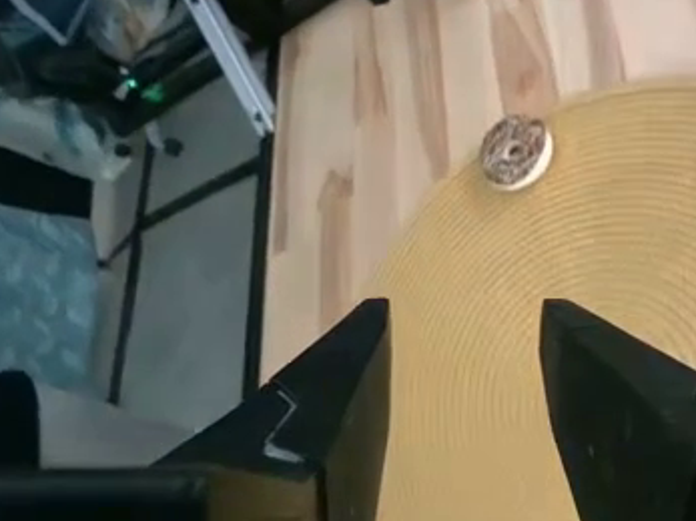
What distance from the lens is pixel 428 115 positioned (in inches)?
18.91

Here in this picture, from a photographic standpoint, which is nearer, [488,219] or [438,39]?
[488,219]

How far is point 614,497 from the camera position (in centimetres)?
7.7

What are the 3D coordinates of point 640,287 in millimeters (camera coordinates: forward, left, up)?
(332, -155, -15)

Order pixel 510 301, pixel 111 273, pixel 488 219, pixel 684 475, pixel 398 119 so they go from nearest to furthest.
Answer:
1. pixel 684 475
2. pixel 510 301
3. pixel 488 219
4. pixel 398 119
5. pixel 111 273

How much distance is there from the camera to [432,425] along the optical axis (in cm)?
39.8

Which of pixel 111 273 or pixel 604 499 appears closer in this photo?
pixel 604 499

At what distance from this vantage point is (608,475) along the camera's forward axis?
0.256ft

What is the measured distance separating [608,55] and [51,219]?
2388 millimetres

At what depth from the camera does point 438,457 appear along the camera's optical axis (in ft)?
1.27

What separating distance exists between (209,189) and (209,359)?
2.033 feet

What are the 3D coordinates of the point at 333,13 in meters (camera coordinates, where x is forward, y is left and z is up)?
(0.603, 0.012, 0.232)

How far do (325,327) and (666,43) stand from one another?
0.976ft

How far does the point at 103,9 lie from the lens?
7.592 ft

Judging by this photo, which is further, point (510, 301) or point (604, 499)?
point (510, 301)

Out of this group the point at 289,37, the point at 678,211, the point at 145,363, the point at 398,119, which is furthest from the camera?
the point at 145,363

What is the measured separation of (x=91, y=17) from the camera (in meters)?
2.21

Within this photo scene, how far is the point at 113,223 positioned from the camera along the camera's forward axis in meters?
2.71

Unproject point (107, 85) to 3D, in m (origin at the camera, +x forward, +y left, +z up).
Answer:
(0.761, 0.271, 0.200)

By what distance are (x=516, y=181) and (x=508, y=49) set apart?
0.373 ft

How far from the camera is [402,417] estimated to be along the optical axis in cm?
41.5

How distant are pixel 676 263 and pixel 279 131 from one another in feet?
1.26

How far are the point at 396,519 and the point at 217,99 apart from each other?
2.25 meters
